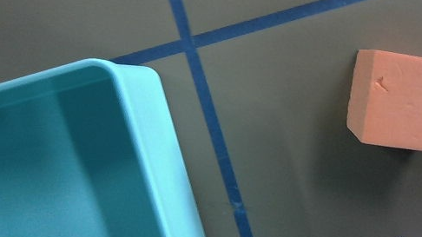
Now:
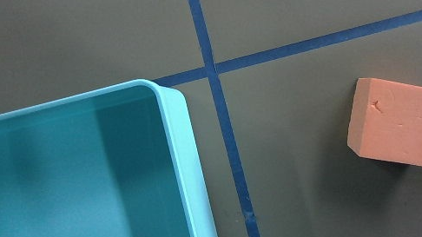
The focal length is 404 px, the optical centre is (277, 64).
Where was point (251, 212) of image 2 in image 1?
[240, 202]
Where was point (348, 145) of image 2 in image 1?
[348, 127]
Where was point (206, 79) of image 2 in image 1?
[182, 54]
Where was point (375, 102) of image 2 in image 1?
[380, 79]
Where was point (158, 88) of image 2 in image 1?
[115, 69]
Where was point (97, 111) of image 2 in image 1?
[58, 94]
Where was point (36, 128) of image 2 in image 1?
out of view
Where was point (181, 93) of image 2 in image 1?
[153, 71]
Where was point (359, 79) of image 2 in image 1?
[360, 51]
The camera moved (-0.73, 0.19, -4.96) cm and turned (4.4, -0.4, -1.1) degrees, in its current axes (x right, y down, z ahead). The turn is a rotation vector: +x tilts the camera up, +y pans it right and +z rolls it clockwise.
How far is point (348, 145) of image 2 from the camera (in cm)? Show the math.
In image 1: (348, 127)
Lens distortion: small
Corrected for the turn = (348, 127) rotated by (-4.4, 0.4, 1.1) degrees = (350, 161)
Shift in y = 161 − 145 = 16 px
Pixels from centre = 161 − 64 = 97 px
Depth = (focal length × move down − pixels from centre × move ahead) ÷ shift = (404 × 0.19 − 97 × (-4.96)) ÷ 16 = (76.76 − (-481.12)) ÷ 16 = 557.88 ÷ 16 = 34.9 cm
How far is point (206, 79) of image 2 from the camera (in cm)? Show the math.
In image 1: (182, 54)
Lens distortion: small
Corrected for the turn = (182, 54) rotated by (-4.4, 0.4, 1.1) degrees = (185, 83)
Shift in x = 185 − 206 = -21 px
Pixels from centre = 185 − 277 = -92 px
Depth = (focal length × move right − pixels from centre × move ahead) ÷ shift = (404 × (-0.73) − (-92) × (-4.96)) ÷ (-21) = (-294.92 − 456.32) ÷ (-21) = -751.24 ÷ (-21) = 35.8 cm
